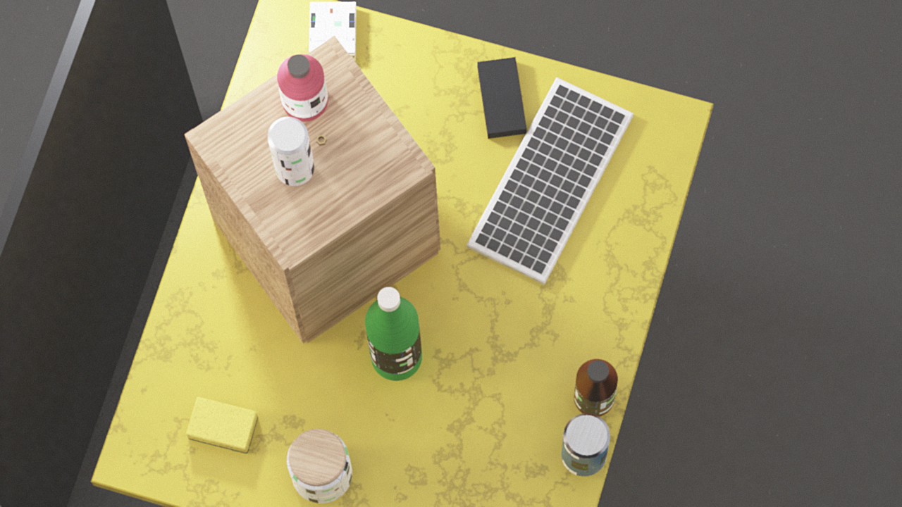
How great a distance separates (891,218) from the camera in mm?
4716

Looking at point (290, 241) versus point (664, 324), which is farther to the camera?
point (664, 324)

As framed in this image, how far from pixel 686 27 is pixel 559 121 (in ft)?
3.20

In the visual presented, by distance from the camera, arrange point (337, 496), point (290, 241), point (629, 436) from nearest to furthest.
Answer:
1. point (290, 241)
2. point (337, 496)
3. point (629, 436)

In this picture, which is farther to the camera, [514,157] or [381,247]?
[514,157]

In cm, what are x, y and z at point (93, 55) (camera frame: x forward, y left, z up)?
(390.9, 53.8, 29.7)

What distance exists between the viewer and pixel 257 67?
3.98 m

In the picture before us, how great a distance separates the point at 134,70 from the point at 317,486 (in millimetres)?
866

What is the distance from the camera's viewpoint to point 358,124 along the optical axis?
3.56 m

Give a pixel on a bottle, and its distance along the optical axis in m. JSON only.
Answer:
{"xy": [595, 387], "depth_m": 3.688}

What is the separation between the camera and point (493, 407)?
3.81 meters

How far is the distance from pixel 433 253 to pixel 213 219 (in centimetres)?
33.3

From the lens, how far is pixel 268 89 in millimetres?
3576

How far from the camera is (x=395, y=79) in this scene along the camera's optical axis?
3969mm

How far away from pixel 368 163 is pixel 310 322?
0.33 metres

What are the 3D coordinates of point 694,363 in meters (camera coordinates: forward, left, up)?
(4.639, -0.435, -0.197)

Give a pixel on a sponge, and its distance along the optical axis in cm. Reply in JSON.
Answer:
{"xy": [222, 425], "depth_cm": 377.9}

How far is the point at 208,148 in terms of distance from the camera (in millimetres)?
3550

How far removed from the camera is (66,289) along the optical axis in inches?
163.13
